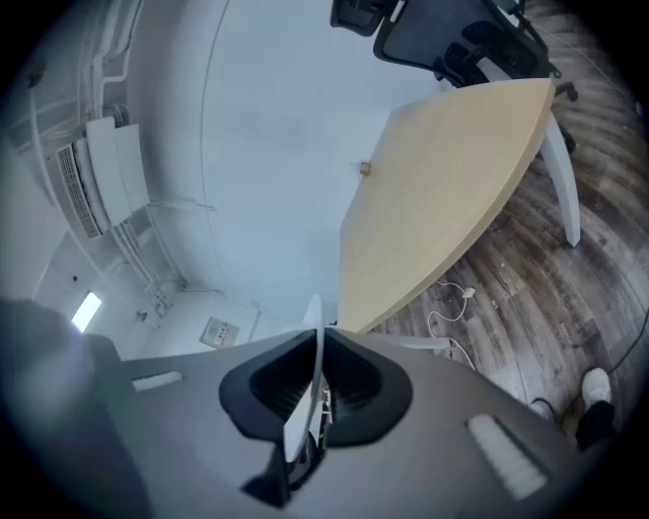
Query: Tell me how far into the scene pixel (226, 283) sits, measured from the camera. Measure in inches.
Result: 89.1 inches
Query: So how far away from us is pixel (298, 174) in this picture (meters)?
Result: 1.085 meters
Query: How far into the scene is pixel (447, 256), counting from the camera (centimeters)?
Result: 27.0 centimeters
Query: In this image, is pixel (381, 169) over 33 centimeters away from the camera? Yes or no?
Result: yes
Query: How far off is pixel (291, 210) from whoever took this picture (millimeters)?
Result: 1300 millimeters
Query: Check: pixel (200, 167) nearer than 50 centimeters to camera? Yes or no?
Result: no
